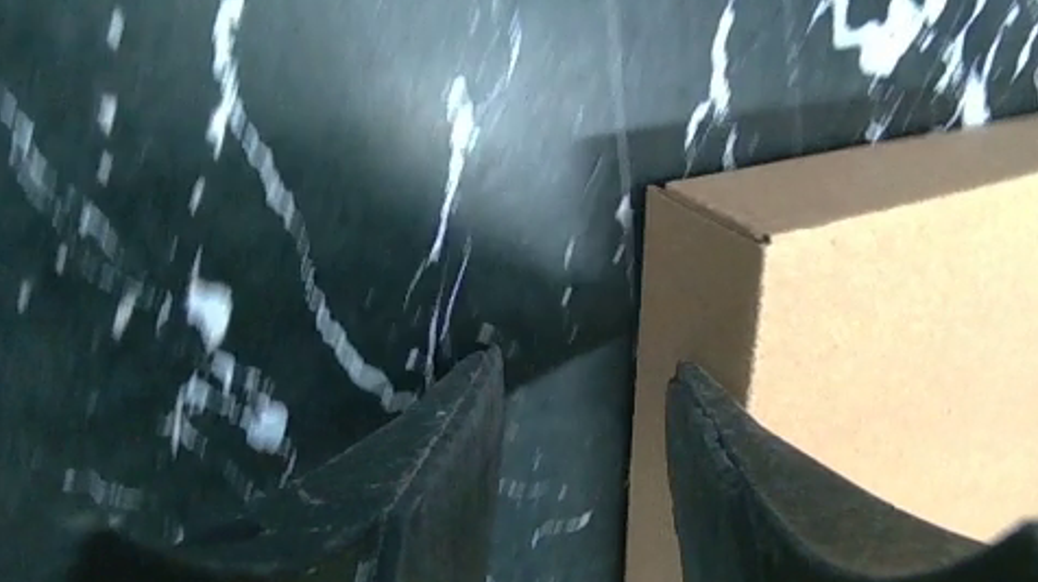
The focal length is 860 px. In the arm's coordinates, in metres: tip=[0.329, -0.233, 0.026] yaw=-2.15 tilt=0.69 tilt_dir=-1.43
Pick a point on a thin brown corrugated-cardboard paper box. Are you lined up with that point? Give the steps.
Thin brown corrugated-cardboard paper box: pixel (1002, 321)
Where the gripper would land, going straight down: (553, 352)
Error right in the image ≈ 0.083 m
Error up in the image ≈ -0.002 m
Image right, in the arm's axes = (cos(yaw), sin(yaw)) = (cos(-2.15), sin(-2.15)) = (-0.547, -0.837)
Image up, in the arm's axes = (-sin(yaw), cos(yaw)) = (0.837, -0.547)
Move = error right · image right + error up · image up = 0.083 · (-0.547, -0.837) + (-0.002) · (0.837, -0.547) = (-0.047, -0.068) m
Target = tip + move = (0.329, -0.233) + (-0.047, -0.068) = (0.282, -0.301) m
Length of the move = √((-0.047)² + (-0.068)²) = 0.083 m
Lined up (within 0.02 m)? 0.083 ≥ 0.02, so no
